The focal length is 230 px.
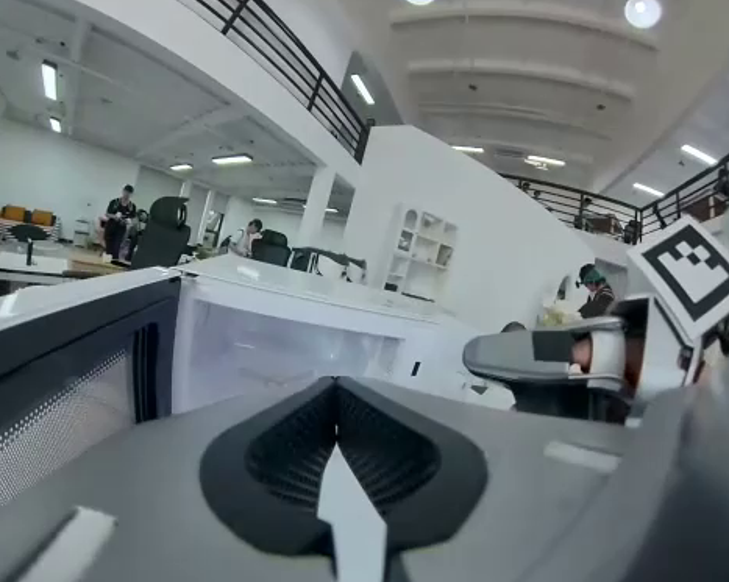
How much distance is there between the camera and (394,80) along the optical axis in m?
4.119

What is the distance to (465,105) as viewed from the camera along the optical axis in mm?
4748

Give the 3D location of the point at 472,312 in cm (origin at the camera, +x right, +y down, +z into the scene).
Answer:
(155.8, 33.0, 332.1)

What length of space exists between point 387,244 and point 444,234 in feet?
2.726

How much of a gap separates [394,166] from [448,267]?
6.460 ft

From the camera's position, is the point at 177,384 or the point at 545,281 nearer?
the point at 177,384

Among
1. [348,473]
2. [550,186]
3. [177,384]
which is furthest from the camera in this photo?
[550,186]

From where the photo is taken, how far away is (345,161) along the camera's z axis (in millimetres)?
3592

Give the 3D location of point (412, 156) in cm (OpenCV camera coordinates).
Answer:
(86.0, -224.5, 360.5)

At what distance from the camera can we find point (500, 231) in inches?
125.49

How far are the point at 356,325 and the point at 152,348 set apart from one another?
8.86 inches

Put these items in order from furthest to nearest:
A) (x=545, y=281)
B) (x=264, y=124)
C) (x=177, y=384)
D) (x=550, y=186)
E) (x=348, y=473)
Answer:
(x=550, y=186)
(x=545, y=281)
(x=264, y=124)
(x=348, y=473)
(x=177, y=384)

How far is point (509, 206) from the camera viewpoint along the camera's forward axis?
10.267 feet

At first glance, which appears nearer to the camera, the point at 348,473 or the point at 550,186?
the point at 348,473

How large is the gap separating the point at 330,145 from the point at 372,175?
1.023m

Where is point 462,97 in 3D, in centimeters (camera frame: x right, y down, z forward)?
(256.7, -467.9, 457.4)

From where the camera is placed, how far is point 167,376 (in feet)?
0.668

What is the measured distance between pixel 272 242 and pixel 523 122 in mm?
6798

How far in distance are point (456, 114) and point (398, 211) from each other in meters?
4.708

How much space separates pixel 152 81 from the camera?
148.6 centimetres

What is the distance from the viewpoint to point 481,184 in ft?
10.636

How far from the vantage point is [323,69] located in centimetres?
266.5

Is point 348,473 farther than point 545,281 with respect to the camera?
No
